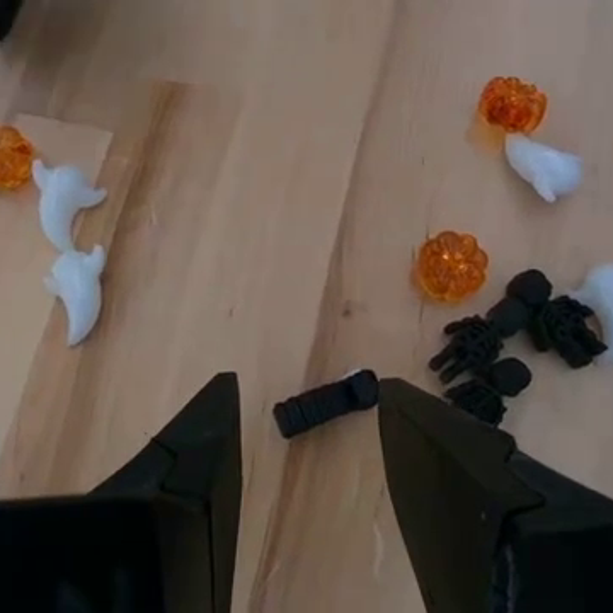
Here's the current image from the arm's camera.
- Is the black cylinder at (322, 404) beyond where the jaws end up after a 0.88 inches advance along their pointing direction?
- Yep.
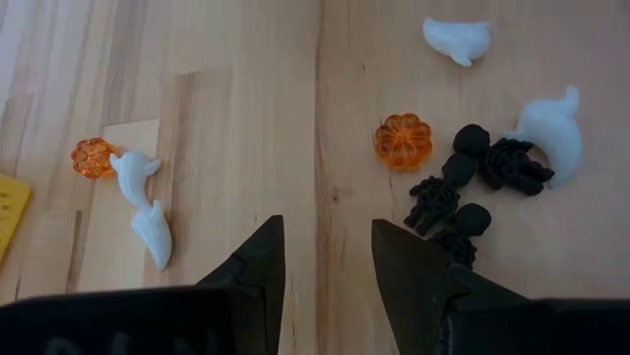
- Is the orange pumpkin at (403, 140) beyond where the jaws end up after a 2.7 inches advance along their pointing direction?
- Nope.
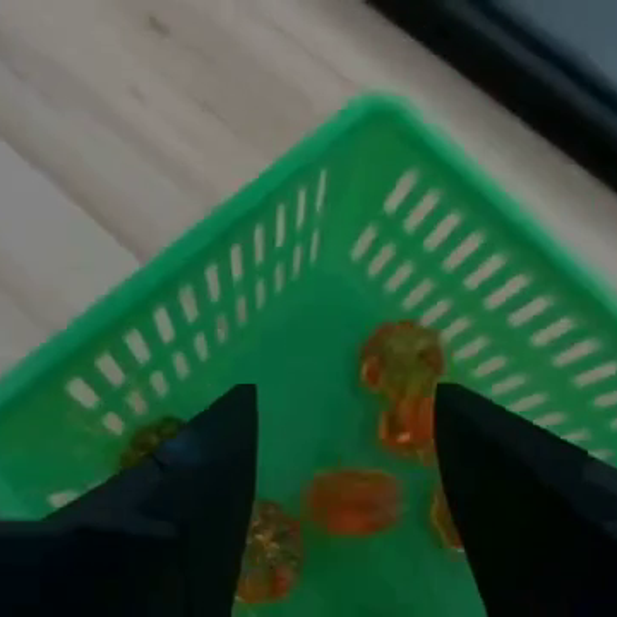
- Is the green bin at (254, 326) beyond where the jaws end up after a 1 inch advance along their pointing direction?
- Yep.
